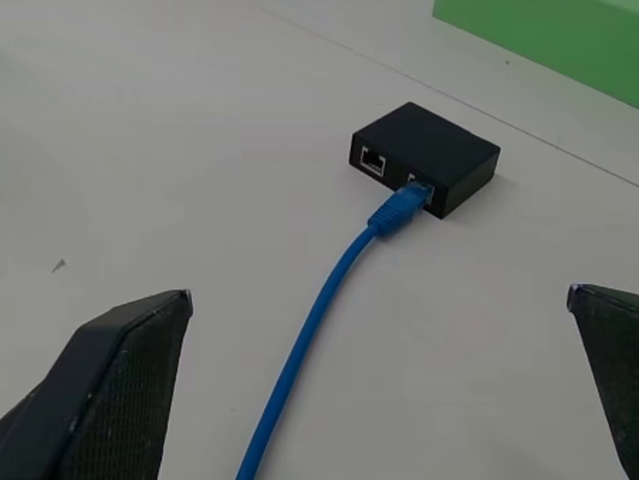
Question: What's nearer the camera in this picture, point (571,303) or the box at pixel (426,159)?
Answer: point (571,303)

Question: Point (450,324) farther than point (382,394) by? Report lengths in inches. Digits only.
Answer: 1.0

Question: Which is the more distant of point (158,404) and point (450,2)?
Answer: point (450,2)

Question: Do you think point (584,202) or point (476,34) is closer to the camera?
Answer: point (584,202)

